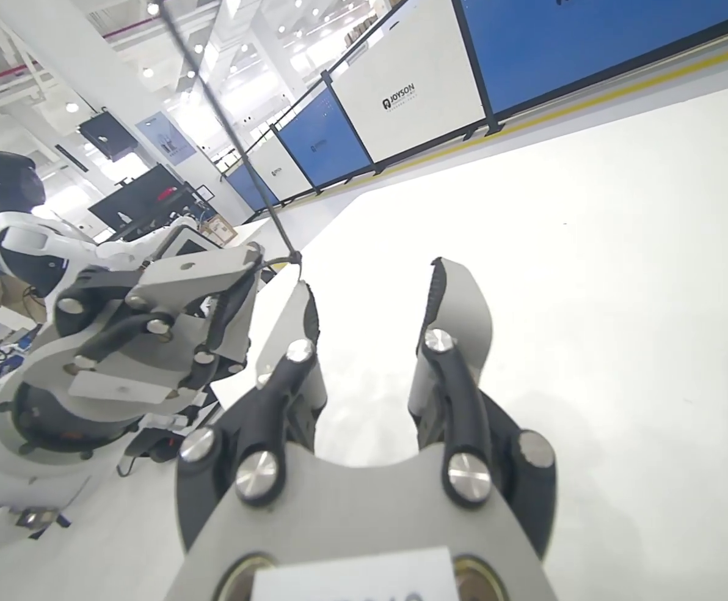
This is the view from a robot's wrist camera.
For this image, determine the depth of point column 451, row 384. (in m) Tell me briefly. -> Looks like 0.07 m.
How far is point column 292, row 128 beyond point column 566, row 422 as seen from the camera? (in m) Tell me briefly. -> Point column 292, row 128 is farther by 2.77 m.
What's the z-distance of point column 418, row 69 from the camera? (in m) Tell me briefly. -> Approximately 1.88 m.
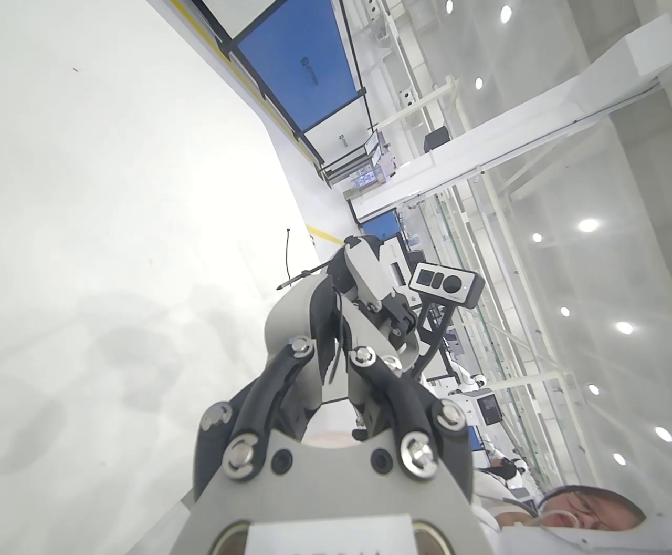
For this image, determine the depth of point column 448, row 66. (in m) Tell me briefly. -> Looks like 3.72 m.
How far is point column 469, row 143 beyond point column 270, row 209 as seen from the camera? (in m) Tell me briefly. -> Point column 469, row 143 is farther by 2.18 m.
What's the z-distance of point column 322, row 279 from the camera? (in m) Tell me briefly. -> Approximately 0.11 m.
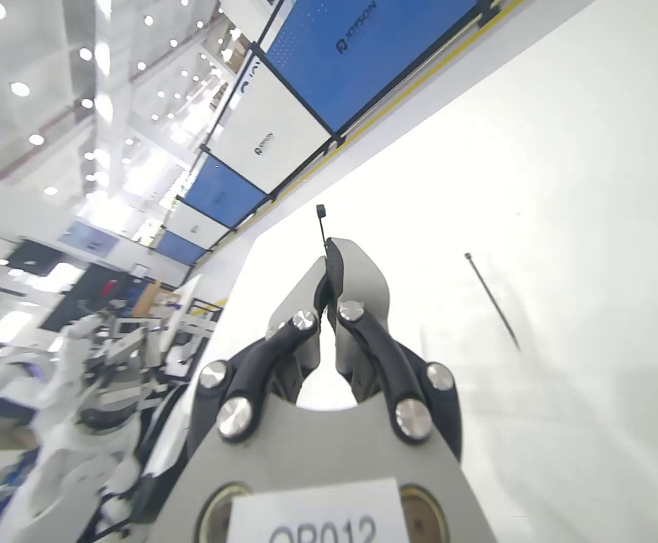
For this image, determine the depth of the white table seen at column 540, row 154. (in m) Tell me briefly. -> Looks like 0.25 m.
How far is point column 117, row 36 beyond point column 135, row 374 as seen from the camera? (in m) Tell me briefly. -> Point column 117, row 36 is farther by 2.92 m.
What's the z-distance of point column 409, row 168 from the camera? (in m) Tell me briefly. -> Approximately 0.42 m.
